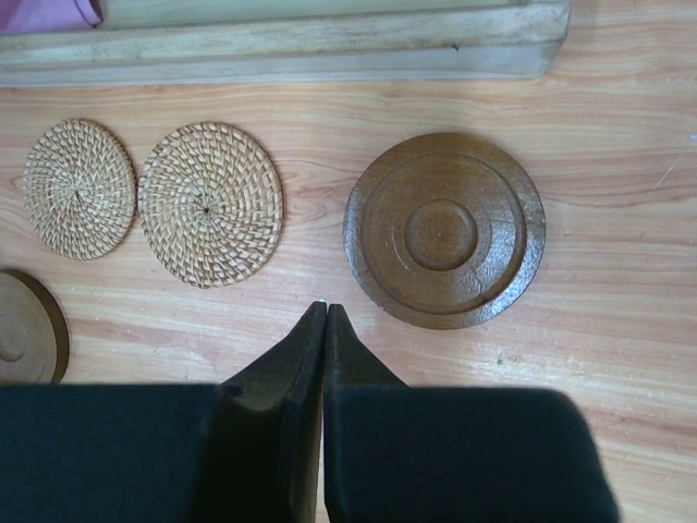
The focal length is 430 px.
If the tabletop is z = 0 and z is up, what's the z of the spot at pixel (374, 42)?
Its height is 5.2 cm.

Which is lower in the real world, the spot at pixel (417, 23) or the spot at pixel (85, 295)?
The spot at pixel (85, 295) is lower.

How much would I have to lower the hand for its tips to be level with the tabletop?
The tips are 11.1 cm up.

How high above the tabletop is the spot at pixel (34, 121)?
Its height is 0.0 cm.

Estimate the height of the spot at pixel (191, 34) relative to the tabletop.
Its height is 5.2 cm.

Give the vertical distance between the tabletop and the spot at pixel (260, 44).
Its height is 5.2 cm.

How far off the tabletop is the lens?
The camera is at 24.9 cm.

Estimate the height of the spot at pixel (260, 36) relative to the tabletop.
Its height is 5.2 cm.

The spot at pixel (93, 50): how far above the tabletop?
It's 5.2 cm up.

